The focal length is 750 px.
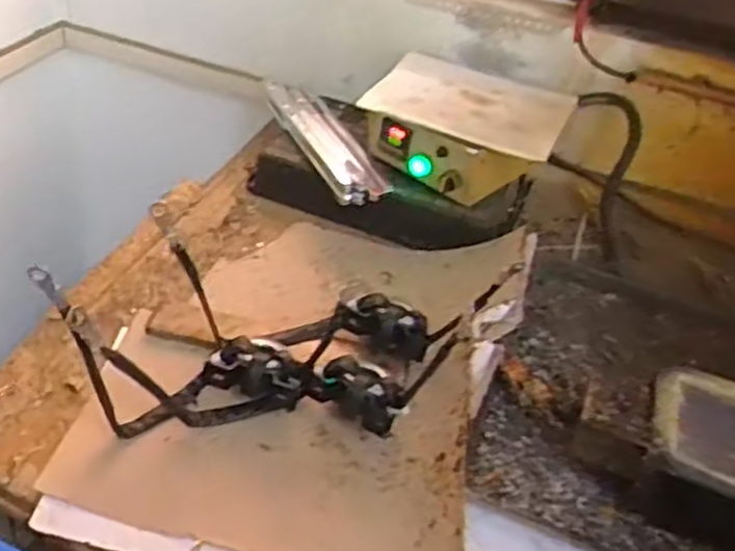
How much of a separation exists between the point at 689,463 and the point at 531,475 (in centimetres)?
13.9

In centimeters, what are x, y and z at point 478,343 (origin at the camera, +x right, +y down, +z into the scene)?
(11.9, 7.4, 84.8)

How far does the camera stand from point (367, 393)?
0.777 m

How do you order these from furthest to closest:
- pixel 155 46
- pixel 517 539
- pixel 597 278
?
pixel 155 46
pixel 597 278
pixel 517 539

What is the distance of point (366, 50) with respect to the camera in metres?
1.212

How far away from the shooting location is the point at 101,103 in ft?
4.888

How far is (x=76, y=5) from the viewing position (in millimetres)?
1382

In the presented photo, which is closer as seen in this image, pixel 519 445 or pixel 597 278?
pixel 519 445

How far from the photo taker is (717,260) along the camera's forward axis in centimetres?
116.0

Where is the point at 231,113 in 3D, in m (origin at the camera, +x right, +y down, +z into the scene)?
(-0.268, -0.318, 1.450)

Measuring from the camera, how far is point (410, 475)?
753 millimetres

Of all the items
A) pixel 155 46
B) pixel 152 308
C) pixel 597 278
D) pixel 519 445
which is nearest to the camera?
pixel 519 445

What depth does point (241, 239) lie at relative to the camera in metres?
1.032

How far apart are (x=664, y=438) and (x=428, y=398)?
0.227 m

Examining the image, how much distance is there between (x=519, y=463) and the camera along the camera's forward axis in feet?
2.546

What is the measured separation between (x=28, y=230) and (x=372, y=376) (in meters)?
1.137

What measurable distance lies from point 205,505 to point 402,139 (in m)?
0.564

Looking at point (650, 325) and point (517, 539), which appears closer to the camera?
point (517, 539)

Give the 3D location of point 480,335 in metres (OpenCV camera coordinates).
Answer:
(0.123, 0.066, 0.862)

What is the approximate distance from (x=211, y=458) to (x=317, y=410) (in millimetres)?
124

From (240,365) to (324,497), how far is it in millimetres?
155

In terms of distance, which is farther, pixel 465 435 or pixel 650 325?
pixel 650 325

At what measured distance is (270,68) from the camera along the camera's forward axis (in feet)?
4.256
